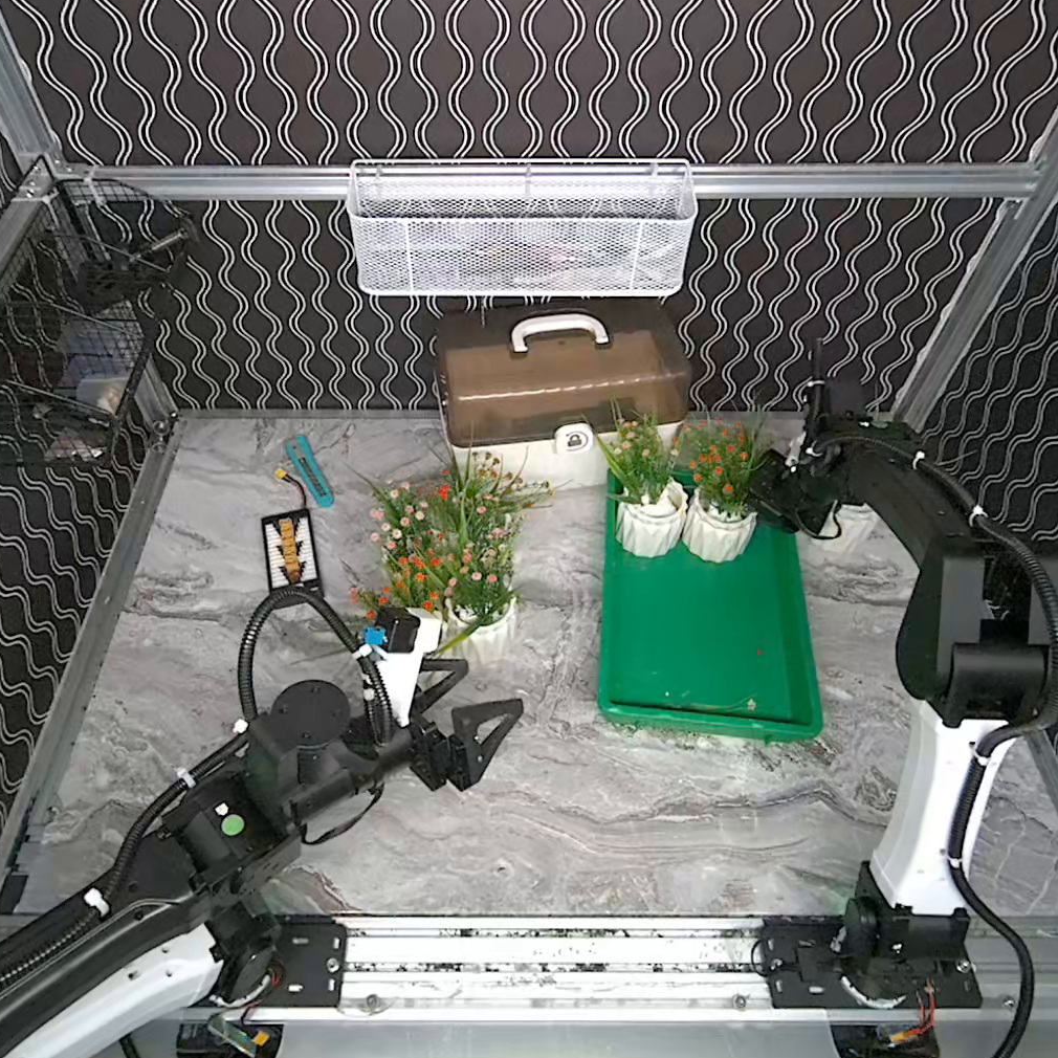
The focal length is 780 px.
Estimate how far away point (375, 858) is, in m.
0.828
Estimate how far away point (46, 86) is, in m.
0.875
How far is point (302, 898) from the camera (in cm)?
80.3
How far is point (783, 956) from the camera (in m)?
0.756
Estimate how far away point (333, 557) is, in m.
1.058
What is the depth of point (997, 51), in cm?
85.5
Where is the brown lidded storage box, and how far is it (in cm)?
(537, 384), 96.8 cm
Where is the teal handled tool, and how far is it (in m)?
(322, 486), 1.128 m
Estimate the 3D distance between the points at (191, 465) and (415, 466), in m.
0.335
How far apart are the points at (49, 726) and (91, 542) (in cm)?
24.9
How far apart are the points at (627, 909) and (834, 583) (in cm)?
50.1
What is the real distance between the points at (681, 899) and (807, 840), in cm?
15.5
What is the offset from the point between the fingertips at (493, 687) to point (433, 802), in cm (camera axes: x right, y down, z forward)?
-6.7, 16.0, 13.7
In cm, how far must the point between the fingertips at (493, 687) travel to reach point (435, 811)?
22.2
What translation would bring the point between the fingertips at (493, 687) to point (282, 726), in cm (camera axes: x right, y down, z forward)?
-15.0, -1.3, -16.7
